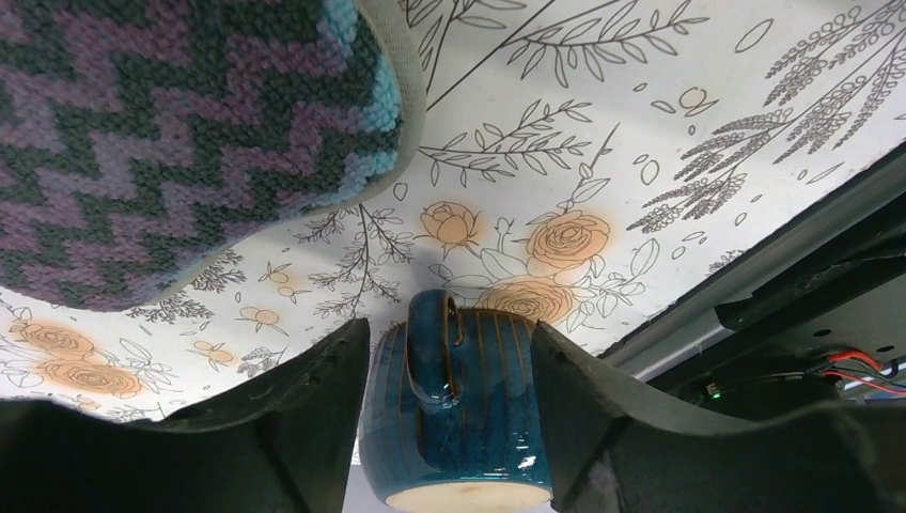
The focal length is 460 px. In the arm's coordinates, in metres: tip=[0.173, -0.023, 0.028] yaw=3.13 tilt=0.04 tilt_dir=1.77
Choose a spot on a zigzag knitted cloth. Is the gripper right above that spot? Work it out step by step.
Zigzag knitted cloth: pixel (202, 122)
Going straight down, the gripper lands at: (448, 267)
Offset right in the image ≈ -0.048 m
Offset up in the image ≈ 0.075 m
Image right, in the arm's axes = (cos(yaw), sin(yaw)) = (cos(3.13), sin(3.13)) = (-1.000, 0.012)
Image up, in the arm's axes = (-sin(yaw), cos(yaw)) = (-0.012, -1.000)
Move = offset right * image right + offset up * image up = -0.048 * (-1.000, 0.012) + 0.075 * (-0.012, -1.000) = (0.047, -0.076) m
Target = tip + move = (0.173, -0.023) + (0.047, -0.076) = (0.220, -0.099) m
Distance to move = sqrt(0.047^2 + (-0.076)^2) = 0.089 m
Lined up (within 0.02 m)? 0.089 >= 0.02, so no
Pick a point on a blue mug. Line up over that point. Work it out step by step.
Blue mug: pixel (451, 451)
Going straight down, the gripper lands at: (448, 267)
Offset right in the image ≈ 0.001 m
Offset up in the image ≈ -0.030 m
Image right, in the arm's axes = (cos(yaw), sin(yaw)) = (cos(3.13), sin(3.13)) = (-1.000, 0.012)
Image up, in the arm's axes = (-sin(yaw), cos(yaw)) = (-0.012, -1.000)
Move = offset right * image right + offset up * image up = 0.001 * (-1.000, 0.012) + (-0.030) * (-0.012, -1.000) = (-0.001, 0.030) m
Target = tip + move = (0.173, -0.023) + (-0.001, 0.030) = (0.172, 0.007) m
Distance to move = sqrt((-0.001)^2 + 0.030^2) = 0.030 m
Lined up before moving (within 0.02 m)? 0.030 >= 0.02, so no
